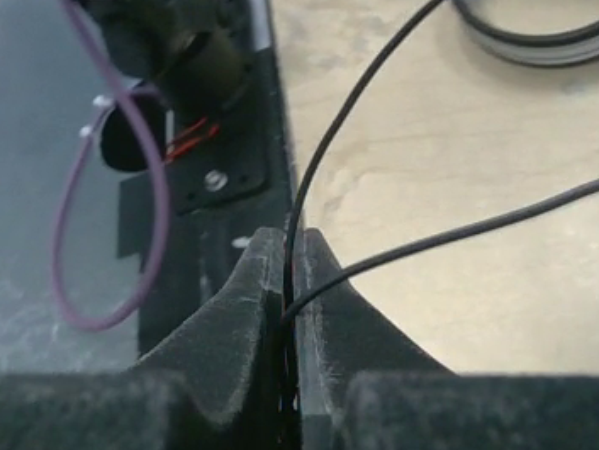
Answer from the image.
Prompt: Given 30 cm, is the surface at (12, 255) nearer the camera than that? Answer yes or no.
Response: no

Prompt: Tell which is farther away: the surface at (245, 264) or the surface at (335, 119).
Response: That would be the surface at (335, 119).

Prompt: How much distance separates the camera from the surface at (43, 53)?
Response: 66.5 cm, roughly.

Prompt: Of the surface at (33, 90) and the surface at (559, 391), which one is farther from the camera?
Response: The surface at (33, 90), it's more distant.

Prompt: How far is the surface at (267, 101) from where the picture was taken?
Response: Maybe 52.8 cm.

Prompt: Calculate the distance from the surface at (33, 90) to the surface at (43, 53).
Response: 4.4 cm or so.

